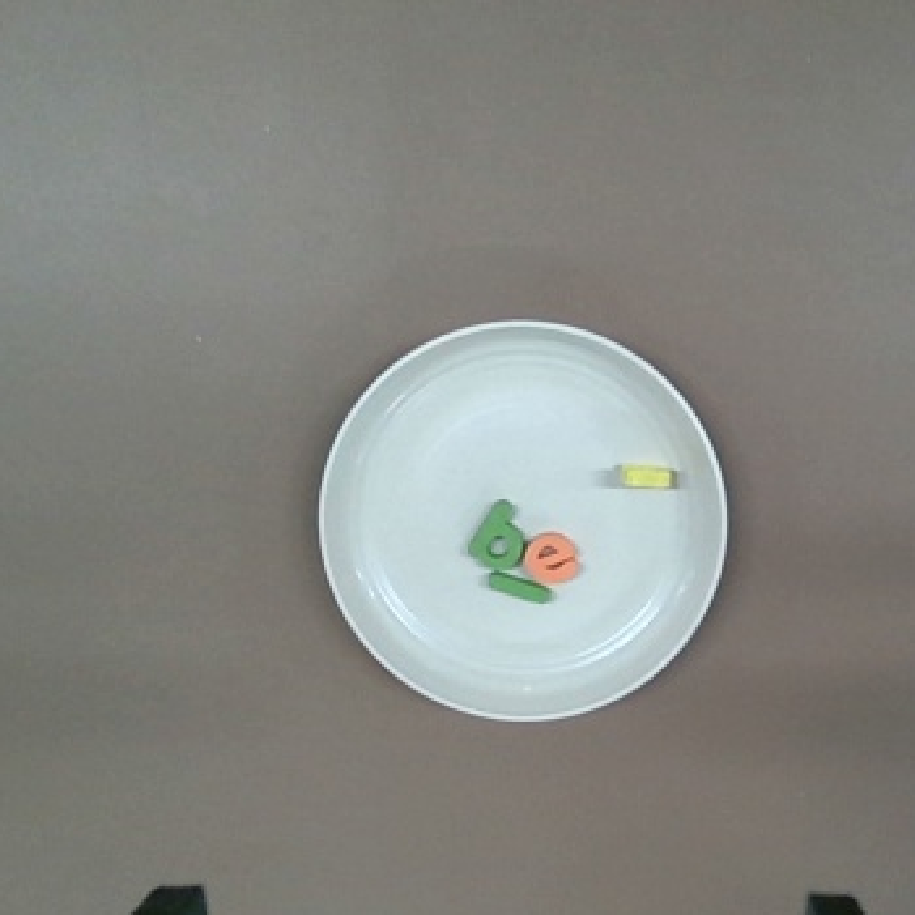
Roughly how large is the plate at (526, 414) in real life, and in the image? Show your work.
Physical size ≈ 19.7 cm
Edges: (320, 521), (725, 521)
Size in pixels = 725 − 320 = 405 px
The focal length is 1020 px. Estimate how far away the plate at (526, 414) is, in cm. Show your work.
Depth = focal length × physical size ÷ size in pixels = 1020 × 19.7 ÷ 405 = 49.6 cm
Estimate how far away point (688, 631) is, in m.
0.504
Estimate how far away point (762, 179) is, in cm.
47.9
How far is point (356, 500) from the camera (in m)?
0.496
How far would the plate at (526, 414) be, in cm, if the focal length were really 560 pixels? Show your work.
Depth = focal length × physical size ÷ size in pixels = 560 × 19.7 ÷ 405 = 27.2 cm
